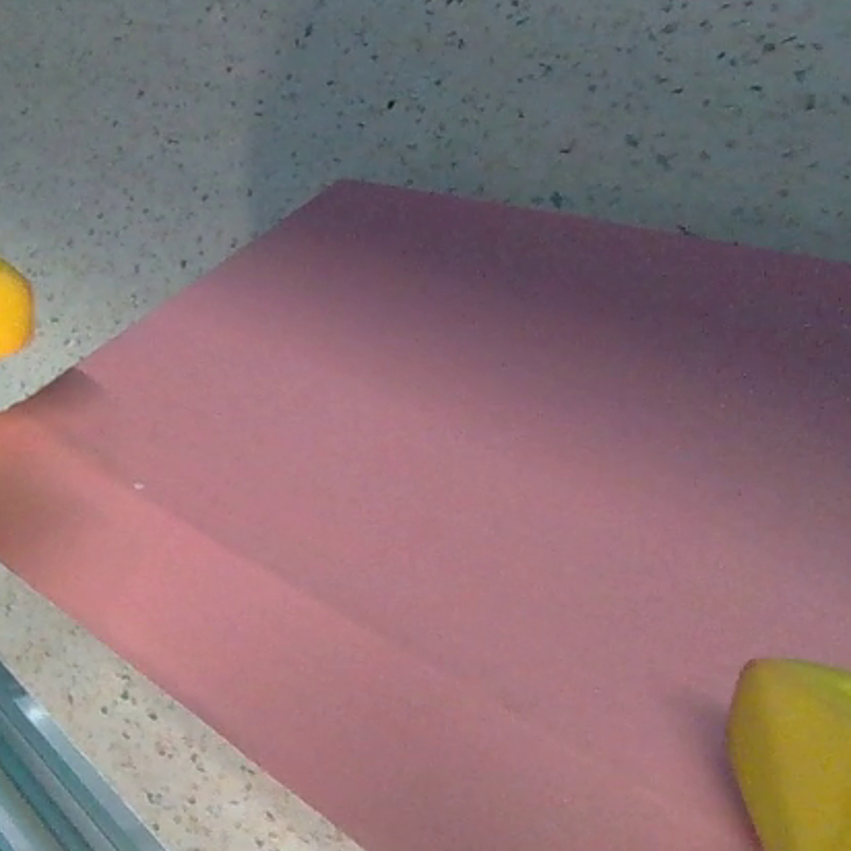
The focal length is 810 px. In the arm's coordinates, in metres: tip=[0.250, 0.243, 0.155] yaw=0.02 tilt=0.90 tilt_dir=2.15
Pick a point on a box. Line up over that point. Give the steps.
Box: at (540, 498)
Where the gripper would land: (432, 688)
Error right in the image ≈ 0.008 m
Error up in the image ≈ 0.030 m
Image right, in the arm's axes = (cos(yaw), sin(yaw)) = (cos(0.02), sin(0.02)) = (1.000, 0.020)
Image up, in the arm's axes = (-sin(yaw), cos(yaw)) = (-0.020, 1.000)
Move = error right × image right + error up × image up = 0.008 × (1.000, 0.020) + 0.030 × (-0.020, 1.000) = (0.007, 0.030) m
Goal = tip + move = (0.250, 0.243) + (0.007, 0.030) = (0.257, 0.273) m
Distance to move = √(0.007² + 0.030²) = 0.031 m
Lined up to begin with (within 0.02 m)? 0.031 ≥ 0.02, so no
